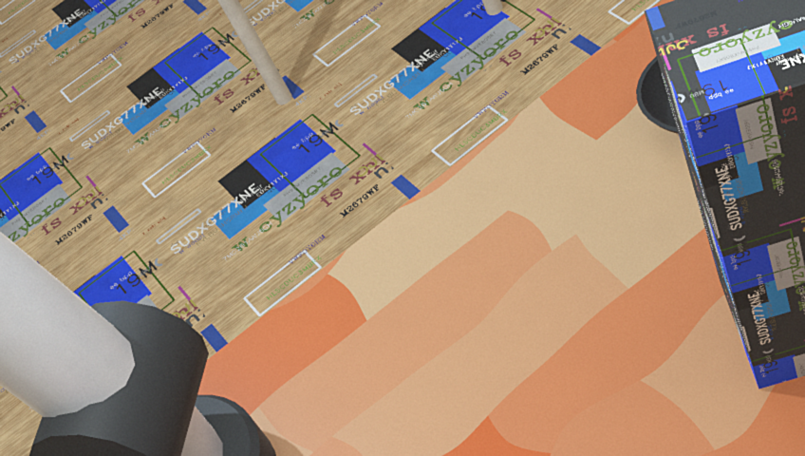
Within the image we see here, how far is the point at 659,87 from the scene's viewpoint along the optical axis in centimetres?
86.9

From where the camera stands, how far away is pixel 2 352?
65.1 centimetres

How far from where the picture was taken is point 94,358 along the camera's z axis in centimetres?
67.9

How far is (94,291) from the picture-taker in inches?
84.97

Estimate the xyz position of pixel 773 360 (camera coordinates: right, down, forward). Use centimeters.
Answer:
(19.0, 6.8, 70.3)

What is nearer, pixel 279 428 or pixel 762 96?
pixel 762 96

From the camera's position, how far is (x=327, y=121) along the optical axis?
2.23m

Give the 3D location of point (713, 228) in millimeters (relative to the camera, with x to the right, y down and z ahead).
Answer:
(145, 0, 640)

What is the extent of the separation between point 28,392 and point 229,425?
14.0 cm

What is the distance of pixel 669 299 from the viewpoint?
776 millimetres

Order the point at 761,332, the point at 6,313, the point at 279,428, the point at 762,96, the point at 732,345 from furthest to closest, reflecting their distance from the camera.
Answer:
the point at 279,428 → the point at 732,345 → the point at 761,332 → the point at 6,313 → the point at 762,96

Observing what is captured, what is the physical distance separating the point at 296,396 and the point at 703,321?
244 millimetres

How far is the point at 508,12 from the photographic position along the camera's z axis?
7.366ft

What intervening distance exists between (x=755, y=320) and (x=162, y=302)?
151.5cm

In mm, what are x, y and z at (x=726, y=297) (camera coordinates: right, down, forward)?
(177, 38, 751)

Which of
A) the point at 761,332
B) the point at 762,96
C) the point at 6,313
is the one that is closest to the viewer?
the point at 762,96

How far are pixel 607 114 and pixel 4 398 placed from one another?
4.717 feet

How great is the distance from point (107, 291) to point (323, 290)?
1.34 meters

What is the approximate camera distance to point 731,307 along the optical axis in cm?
72.8

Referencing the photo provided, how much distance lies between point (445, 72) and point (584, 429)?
1507 millimetres

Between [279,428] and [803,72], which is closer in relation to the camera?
[803,72]

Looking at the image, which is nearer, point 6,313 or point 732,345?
point 6,313

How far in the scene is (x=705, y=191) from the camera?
60.4 cm
